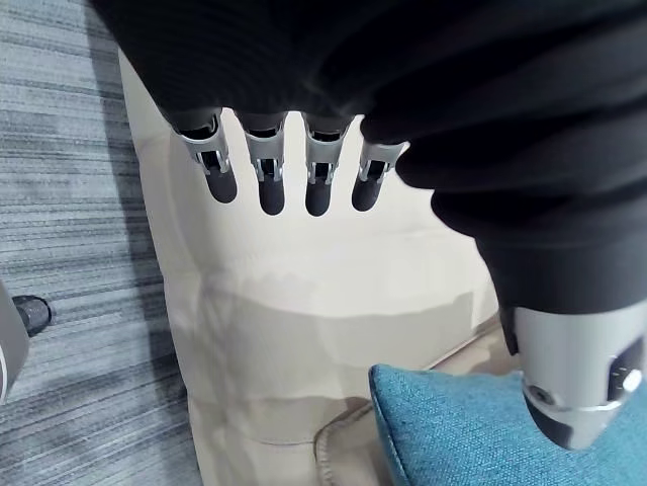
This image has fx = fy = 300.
Q: Between pixel 472,446 and pixel 315,293, how far is it?
A: 183 mm
B: 376 mm
A: A
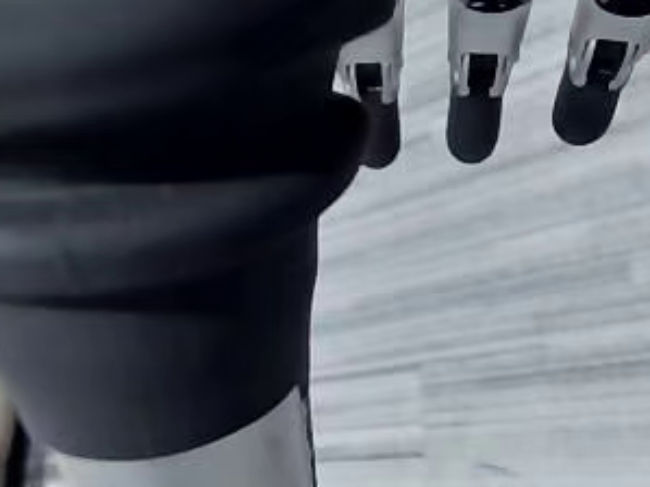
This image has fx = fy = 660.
Q: Between pixel 366,409 and pixel 570,192, how far is it?
A: 62 mm
B: 351 mm
C: 197 mm
D: 111 mm
A: B
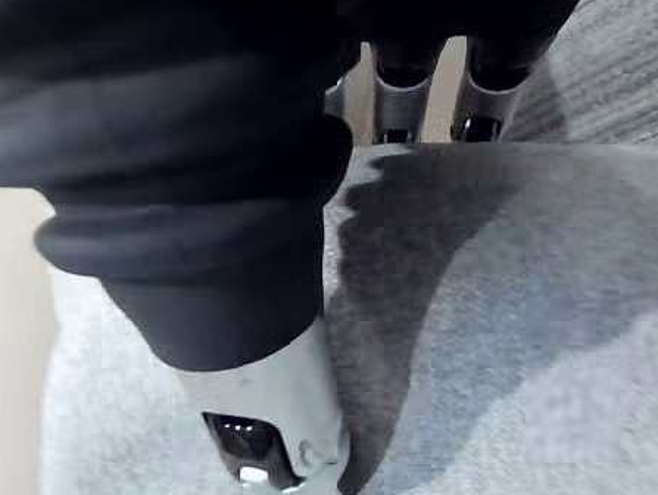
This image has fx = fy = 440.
Q: Between pixel 387,178 and pixel 418,296, how far is it?
A: 37 mm
B: 18 mm
C: 9 mm
D: 76 mm
A: A
